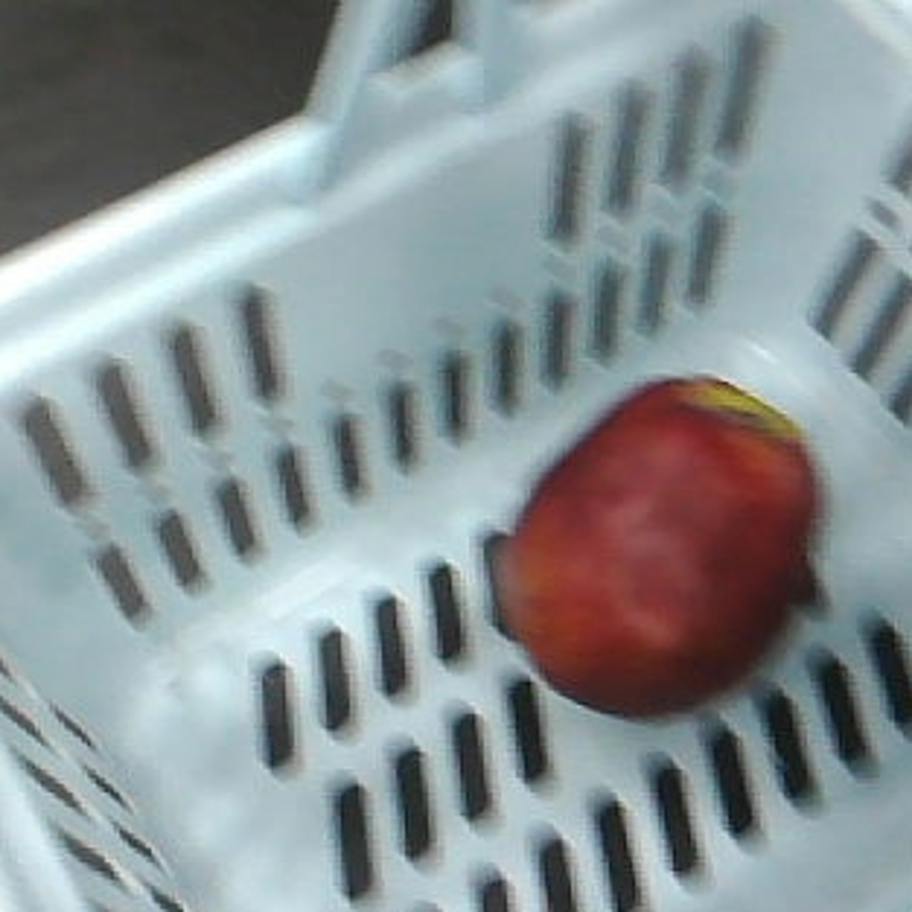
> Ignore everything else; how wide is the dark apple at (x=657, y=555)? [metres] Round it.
0.07 m
